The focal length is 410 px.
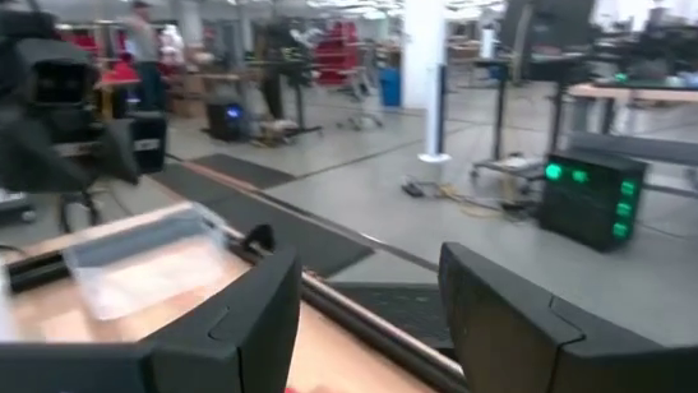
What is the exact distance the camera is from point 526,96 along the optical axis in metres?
4.703

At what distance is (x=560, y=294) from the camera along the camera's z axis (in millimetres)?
2037

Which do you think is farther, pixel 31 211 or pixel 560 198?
pixel 31 211

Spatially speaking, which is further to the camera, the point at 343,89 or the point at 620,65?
the point at 343,89

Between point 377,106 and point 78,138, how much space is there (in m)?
5.979

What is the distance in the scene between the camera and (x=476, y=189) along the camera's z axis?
3.441 m

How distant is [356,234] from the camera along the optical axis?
2.710 metres

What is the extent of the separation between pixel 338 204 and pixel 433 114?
5.100 feet

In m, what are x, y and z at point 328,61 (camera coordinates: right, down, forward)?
(-0.280, -1.807, 5.510)

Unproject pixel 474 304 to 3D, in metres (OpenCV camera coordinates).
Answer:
(0.025, 0.022, 0.085)

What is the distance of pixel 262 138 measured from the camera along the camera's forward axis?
498.4 centimetres

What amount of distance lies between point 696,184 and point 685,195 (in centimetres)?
21.4

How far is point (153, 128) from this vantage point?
0.392 metres

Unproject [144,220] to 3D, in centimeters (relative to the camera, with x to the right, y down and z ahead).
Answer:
(-36.7, 4.2, 72.2)

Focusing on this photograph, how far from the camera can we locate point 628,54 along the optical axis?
2514 millimetres

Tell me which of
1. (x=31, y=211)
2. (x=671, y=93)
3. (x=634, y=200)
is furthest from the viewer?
(x=31, y=211)

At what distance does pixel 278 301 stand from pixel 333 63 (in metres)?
5.743

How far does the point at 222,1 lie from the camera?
16.239 feet

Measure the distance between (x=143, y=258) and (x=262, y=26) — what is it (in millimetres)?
4458

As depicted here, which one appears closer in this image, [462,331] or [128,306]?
[462,331]

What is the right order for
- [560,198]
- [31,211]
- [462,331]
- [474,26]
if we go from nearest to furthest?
1. [462,331]
2. [560,198]
3. [31,211]
4. [474,26]

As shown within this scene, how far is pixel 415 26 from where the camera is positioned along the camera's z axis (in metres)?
5.421

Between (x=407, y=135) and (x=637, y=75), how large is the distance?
9.774 ft
